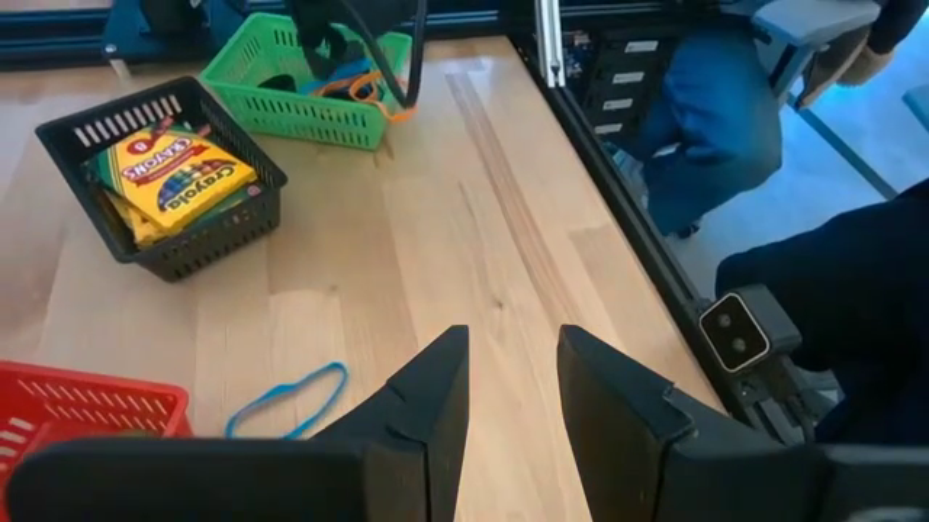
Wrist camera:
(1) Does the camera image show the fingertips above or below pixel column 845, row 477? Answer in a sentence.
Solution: The fingertips appear above pixel column 845, row 477 in the camera image.
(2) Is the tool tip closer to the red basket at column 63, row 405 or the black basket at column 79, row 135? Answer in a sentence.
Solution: Of the red basket at column 63, row 405 and the black basket at column 79, row 135, the manipulator's fingertips sit nearer to the red basket.
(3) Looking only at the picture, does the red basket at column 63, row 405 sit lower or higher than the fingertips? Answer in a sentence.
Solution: The red basket at column 63, row 405 is lower in the picture.
